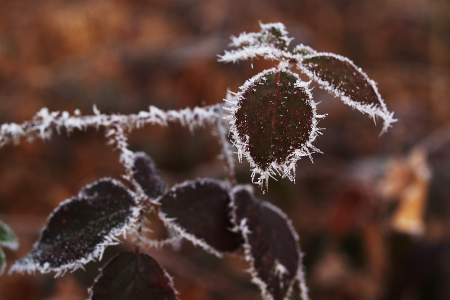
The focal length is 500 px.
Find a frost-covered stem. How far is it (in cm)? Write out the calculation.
Position in the image: (226, 149)
Edges: (220, 119), (233, 186)
Span in pixels = sqrt((233 - 220)^2 + (186 - 119)^2) = 68 px
True span: about 2.1 cm
Distance from the camera = focal length * true span / span in pixels = 500 * 2.1 / 68 = 15.4 cm
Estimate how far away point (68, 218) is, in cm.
13.5
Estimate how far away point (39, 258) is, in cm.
13.0
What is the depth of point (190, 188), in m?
0.146
